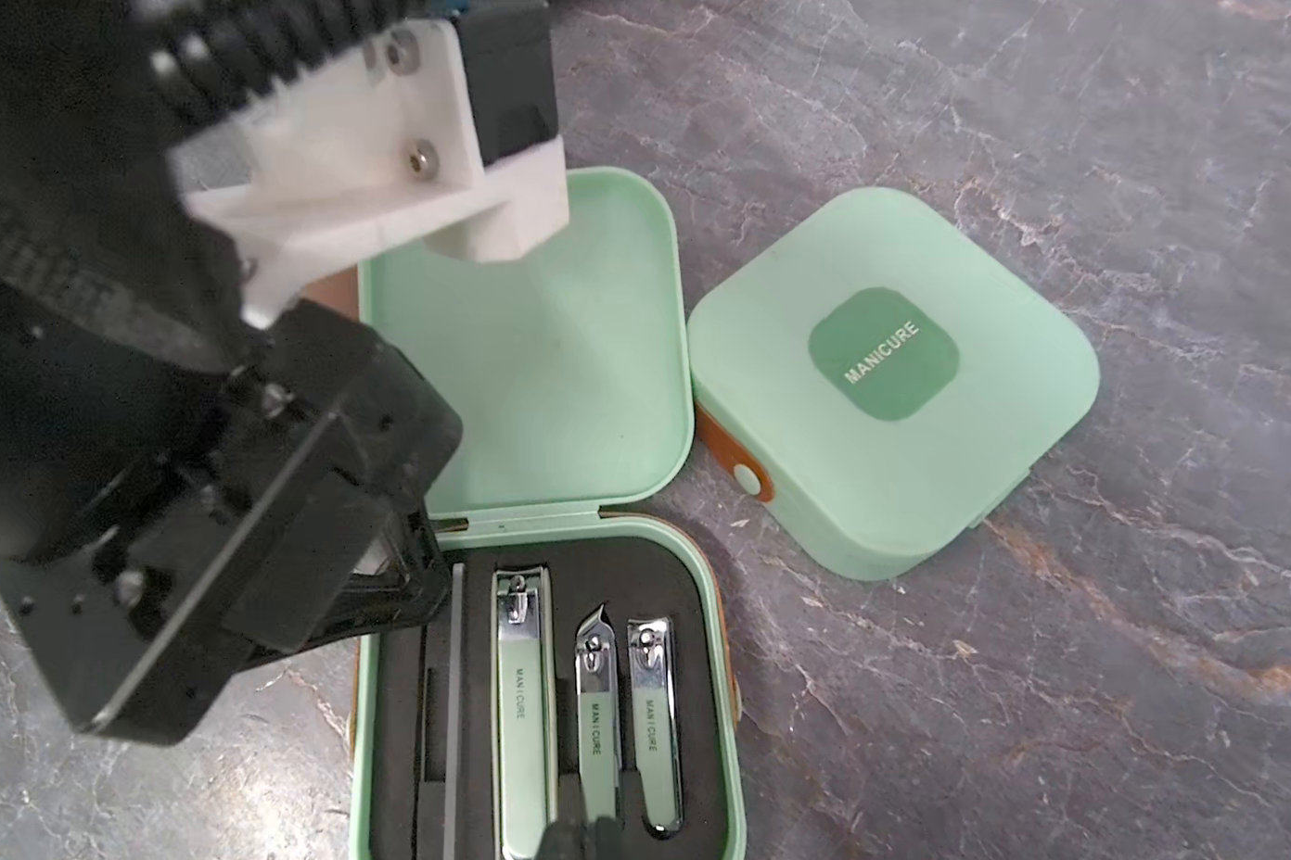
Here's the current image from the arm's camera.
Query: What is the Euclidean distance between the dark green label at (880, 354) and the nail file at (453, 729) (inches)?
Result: ~6.9 in
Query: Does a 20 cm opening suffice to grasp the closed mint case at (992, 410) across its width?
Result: Yes
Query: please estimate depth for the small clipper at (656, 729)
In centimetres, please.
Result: ~18.2 cm
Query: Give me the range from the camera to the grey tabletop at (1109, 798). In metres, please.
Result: ~0.181 m
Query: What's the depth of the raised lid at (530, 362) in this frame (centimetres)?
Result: ~21.2 cm
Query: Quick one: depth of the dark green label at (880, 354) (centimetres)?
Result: ~20.4 cm
